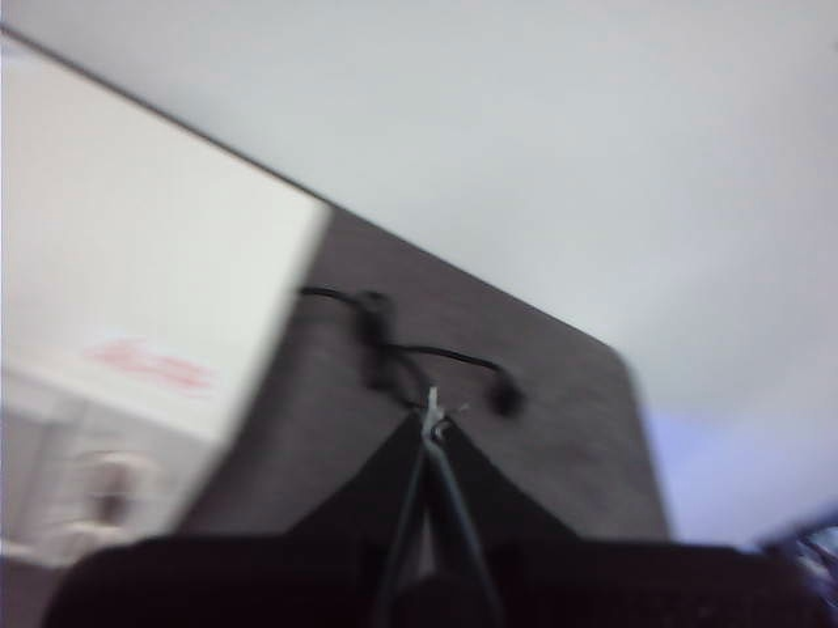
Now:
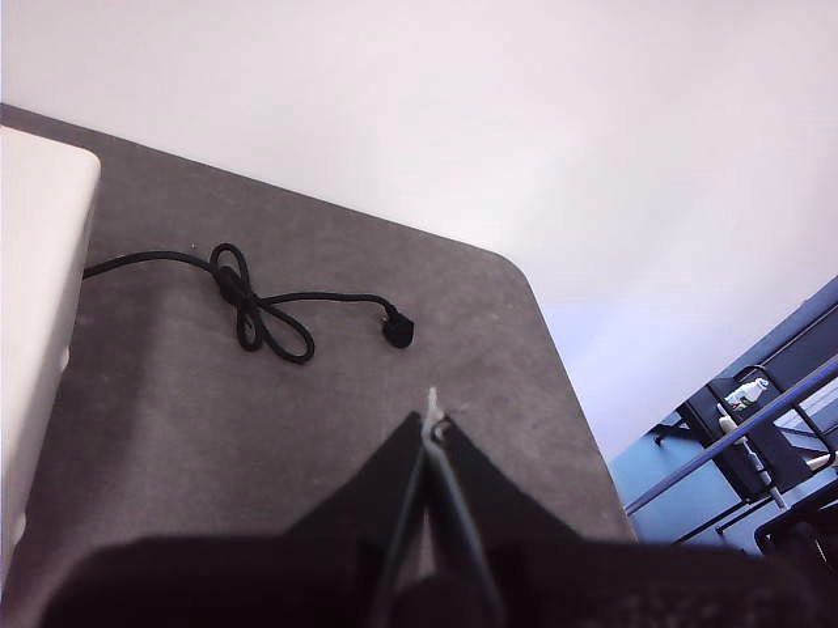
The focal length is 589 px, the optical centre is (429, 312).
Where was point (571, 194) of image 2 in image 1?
[697, 302]
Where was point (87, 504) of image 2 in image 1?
[222, 493]
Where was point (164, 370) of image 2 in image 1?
[301, 391]
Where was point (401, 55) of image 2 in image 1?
[557, 152]
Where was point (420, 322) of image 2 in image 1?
[528, 396]
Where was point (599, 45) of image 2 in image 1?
[751, 169]
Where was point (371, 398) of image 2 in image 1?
hidden
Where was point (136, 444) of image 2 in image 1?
[269, 450]
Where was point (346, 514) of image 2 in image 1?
on the gripper
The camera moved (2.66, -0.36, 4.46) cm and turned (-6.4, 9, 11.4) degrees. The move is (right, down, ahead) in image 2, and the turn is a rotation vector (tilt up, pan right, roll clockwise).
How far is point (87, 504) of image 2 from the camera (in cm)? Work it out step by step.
In image 1: (222, 493)
Lens distortion: small
With the camera's turn undone = (222, 493) rotated by (6.4, -9, -11.4) degrees = (156, 480)
Parallax in x = 156 - 87 = 69 px
Pixels from centre = 156 - 429 = -273 px
Depth = (focal length · move right - pixels from centre · move ahead) / parallax = (589 · 2.66 - (-273) · 4.46) / 69 = (1566.74 - (-1217.58)) / 69 = 2784.32 / 69 = 40.4 cm
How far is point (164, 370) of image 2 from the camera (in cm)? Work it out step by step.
In image 1: (301, 391)
Lens distortion: small
With the camera's turn undone = (301, 391) rotated by (6.4, -9, -11.4) degrees = (215, 361)
Parallax in x = 215 - 164 = 51 px
Pixels from centre = 215 - 429 = -214 px
Depth = (focal length · move right - pixels from centre · move ahead) / parallax = (589 · 2.66 - (-214) · 4.46) / 51 = (1566.74 - (-954.44)) / 51 = 2521.18 / 51 = 49.4 cm
